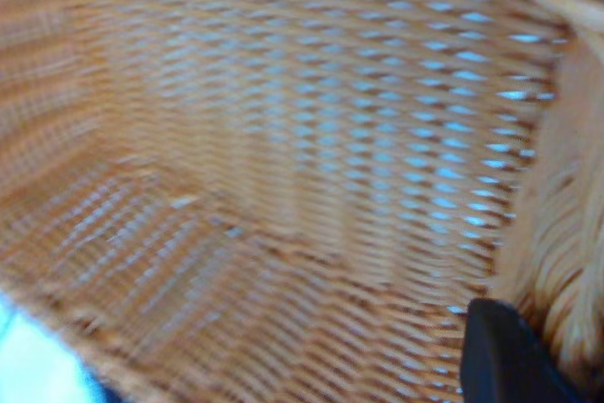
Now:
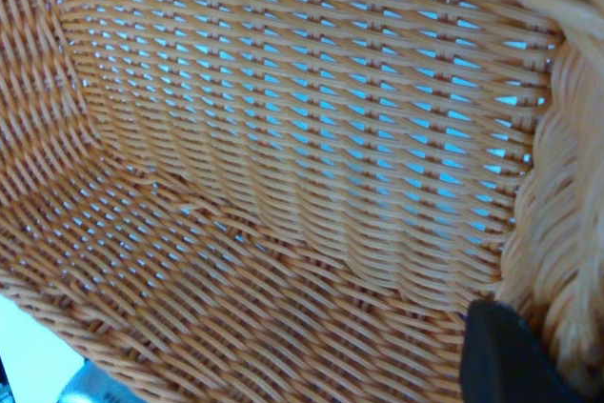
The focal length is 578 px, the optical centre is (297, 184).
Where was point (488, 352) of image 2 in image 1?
on the gripper
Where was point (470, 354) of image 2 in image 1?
on the gripper
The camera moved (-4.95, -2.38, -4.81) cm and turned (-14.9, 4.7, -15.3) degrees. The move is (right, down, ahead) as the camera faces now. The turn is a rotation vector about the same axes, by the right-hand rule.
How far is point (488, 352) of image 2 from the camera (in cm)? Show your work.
In image 1: it moves with the camera, so can't triangulate
Depth by eye ~ 10.2 cm
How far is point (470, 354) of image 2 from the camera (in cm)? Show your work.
In image 1: it moves with the camera, so can't triangulate
Depth by eye ~ 11.6 cm
